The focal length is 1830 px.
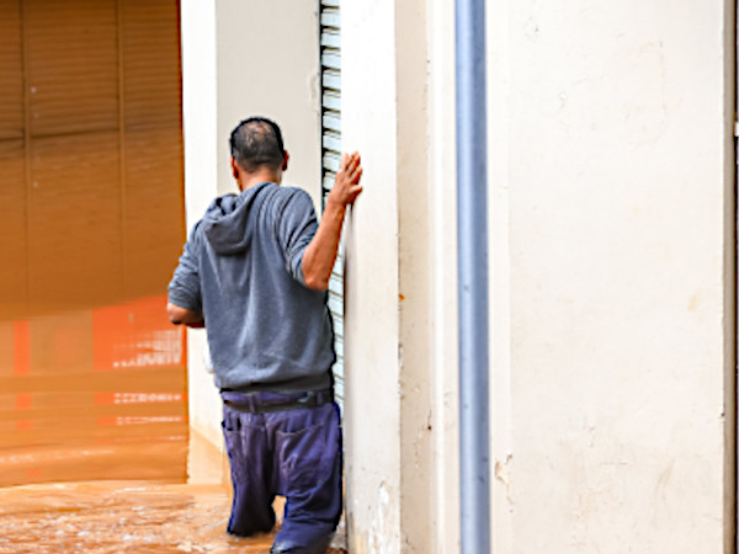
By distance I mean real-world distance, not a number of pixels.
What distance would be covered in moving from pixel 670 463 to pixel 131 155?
17.5 m

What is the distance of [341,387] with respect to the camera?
6.58 meters

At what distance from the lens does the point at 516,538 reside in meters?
5.45

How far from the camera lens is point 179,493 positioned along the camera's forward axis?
726cm

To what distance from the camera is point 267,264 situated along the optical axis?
5952 mm

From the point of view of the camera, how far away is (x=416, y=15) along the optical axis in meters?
5.60

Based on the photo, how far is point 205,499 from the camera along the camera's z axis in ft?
23.4

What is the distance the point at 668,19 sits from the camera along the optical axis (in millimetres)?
4975

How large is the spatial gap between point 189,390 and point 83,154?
553 inches

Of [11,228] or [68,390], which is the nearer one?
[68,390]

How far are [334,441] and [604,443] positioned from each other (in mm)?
1186

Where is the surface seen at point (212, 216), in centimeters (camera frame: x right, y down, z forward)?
(-52, -20, 598)

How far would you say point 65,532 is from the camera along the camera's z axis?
6.61 m

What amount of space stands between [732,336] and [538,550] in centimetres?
89

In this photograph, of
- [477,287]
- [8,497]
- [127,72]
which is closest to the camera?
[477,287]

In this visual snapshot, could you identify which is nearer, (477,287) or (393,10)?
(477,287)

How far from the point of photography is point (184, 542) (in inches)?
254

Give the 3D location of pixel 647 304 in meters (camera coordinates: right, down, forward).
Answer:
(0.77, 0.08, 5.11)

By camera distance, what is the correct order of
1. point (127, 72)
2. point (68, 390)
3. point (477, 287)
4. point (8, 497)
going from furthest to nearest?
point (127, 72) > point (68, 390) > point (8, 497) > point (477, 287)

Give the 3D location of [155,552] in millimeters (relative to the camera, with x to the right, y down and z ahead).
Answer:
(-742, 956, 6323)

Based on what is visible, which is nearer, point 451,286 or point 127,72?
point 451,286

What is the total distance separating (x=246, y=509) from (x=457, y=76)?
3.52 metres

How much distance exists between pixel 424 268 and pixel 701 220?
1.01 m
